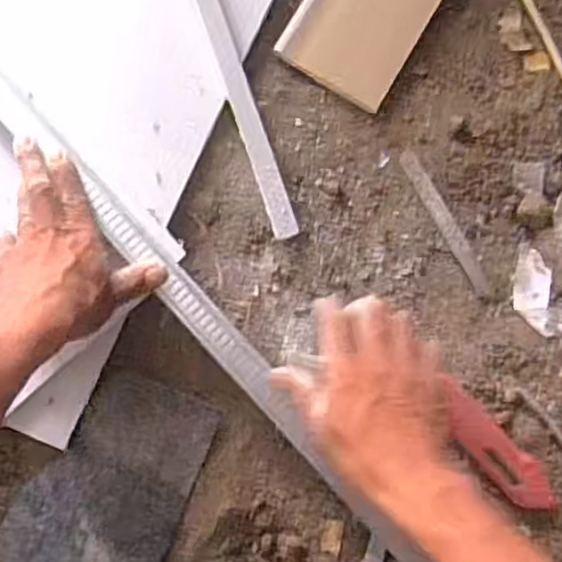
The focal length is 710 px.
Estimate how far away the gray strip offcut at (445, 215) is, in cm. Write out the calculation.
Edges: (403, 151), (490, 297)
Actual size ≈ 14.2 cm
Apparent size = √((490 − 403)² + (297 − 151)²) = 170 px
Distance = focal length × actual size ÷ apparent size = 710 × 14.2 ÷ 170 = 59.3 cm
